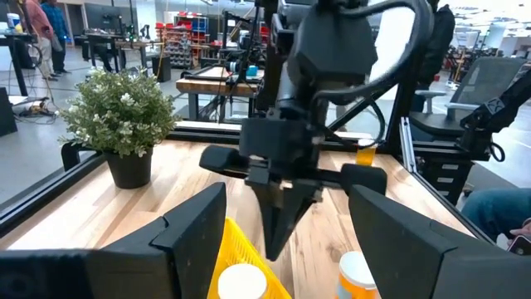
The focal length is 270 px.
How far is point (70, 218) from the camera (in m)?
0.410
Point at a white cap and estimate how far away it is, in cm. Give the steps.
Position in the image: (242, 282)
Edges: (218, 281), (266, 281)
Size in pixels = 266 − 218 = 48 px
True size ≈ 4.5 cm
Distance from the camera = focal length × true size ÷ size in pixels = 270 × 4.5 ÷ 48 = 25.3 cm
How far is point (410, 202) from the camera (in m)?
0.528
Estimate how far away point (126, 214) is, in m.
0.431
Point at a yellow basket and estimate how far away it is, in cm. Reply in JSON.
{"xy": [238, 252], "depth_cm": 32.6}
